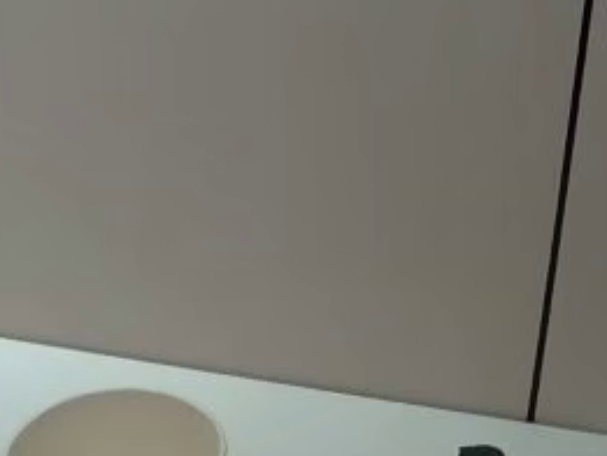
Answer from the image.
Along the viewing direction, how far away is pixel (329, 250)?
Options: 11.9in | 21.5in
21.5in
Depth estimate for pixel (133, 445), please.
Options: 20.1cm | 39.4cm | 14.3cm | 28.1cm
39.4cm
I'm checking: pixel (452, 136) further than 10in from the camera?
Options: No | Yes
Yes
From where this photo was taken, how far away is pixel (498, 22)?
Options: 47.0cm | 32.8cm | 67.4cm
47.0cm
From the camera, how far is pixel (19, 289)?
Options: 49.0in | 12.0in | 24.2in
24.2in
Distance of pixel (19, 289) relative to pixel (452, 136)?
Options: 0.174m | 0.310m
0.310m
